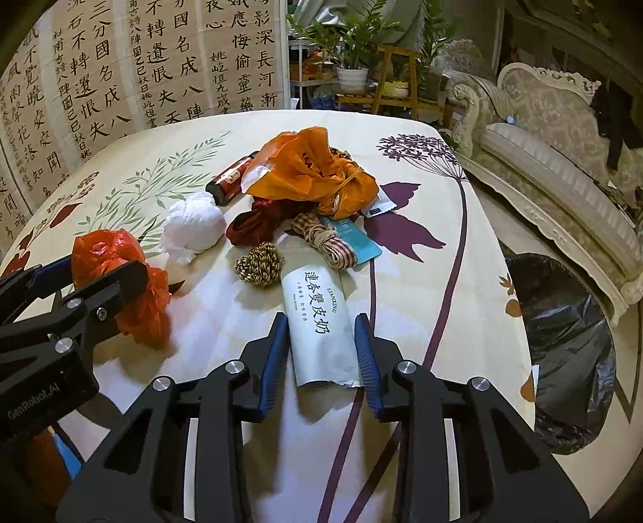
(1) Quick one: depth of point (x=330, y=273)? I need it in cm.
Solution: 14.1
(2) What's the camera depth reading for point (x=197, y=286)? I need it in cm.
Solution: 14.2
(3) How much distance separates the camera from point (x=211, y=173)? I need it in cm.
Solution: 23.5
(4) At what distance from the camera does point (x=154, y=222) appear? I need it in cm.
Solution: 18.6
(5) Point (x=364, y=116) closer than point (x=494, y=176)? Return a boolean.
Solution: True
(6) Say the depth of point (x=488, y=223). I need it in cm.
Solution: 18.1
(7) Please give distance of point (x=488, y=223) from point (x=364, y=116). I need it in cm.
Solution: 27.7
